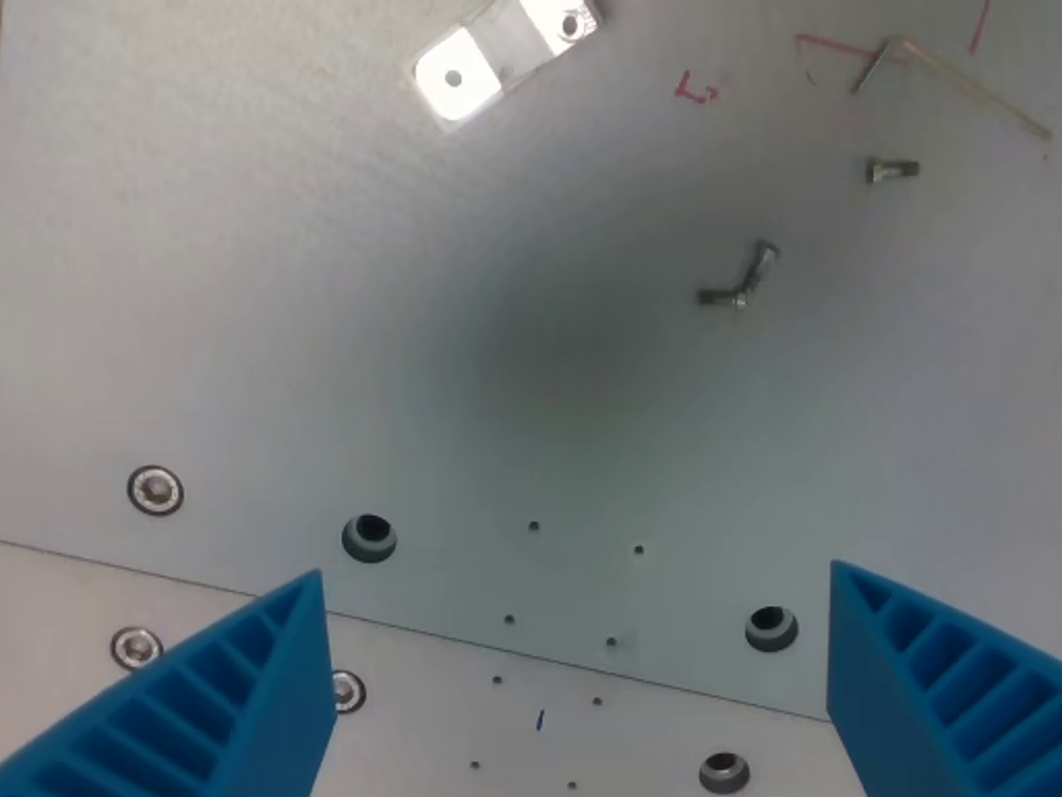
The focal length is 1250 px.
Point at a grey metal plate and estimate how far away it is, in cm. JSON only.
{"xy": [210, 253], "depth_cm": 30.0}
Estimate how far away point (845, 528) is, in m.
0.334
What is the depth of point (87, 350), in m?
0.309
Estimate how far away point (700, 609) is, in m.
0.344
